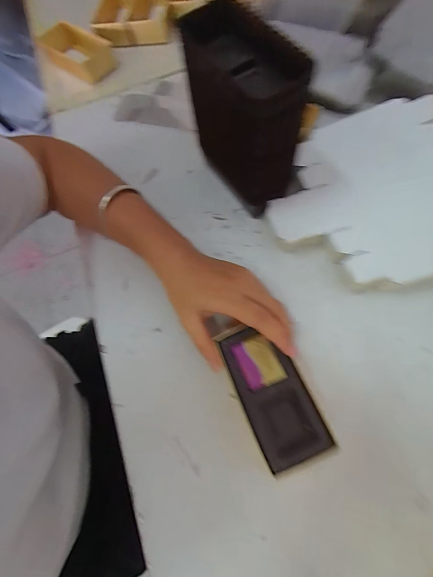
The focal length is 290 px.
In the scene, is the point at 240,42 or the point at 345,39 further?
the point at 345,39

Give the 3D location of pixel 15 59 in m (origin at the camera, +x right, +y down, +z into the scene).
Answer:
(-0.517, -0.590, 0.750)

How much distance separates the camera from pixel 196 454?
25.1 centimetres

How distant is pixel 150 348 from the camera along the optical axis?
0.290 m

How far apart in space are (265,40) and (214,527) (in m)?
0.386

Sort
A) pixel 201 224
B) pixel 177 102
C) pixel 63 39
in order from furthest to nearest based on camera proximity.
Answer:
1. pixel 63 39
2. pixel 177 102
3. pixel 201 224

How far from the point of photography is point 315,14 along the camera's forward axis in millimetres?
383

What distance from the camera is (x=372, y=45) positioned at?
1.137ft

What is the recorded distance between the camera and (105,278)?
32.3 cm

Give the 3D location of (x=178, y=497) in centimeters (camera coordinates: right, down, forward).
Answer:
(-3.2, 17.5, 24.4)

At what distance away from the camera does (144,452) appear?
0.256 metres

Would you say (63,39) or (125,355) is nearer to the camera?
(125,355)

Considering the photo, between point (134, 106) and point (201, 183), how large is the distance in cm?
18.0

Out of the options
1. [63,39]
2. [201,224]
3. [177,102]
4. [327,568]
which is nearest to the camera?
[327,568]

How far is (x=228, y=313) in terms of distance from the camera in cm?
24.3

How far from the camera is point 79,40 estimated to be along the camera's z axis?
460mm

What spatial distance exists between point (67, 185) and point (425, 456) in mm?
411

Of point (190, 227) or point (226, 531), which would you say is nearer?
point (226, 531)

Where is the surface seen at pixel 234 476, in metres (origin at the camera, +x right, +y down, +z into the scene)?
(0.015, 0.157, 0.243)

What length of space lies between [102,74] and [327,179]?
1.324ft

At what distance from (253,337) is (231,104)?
0.745 feet

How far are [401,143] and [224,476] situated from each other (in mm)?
367

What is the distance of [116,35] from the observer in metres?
0.462
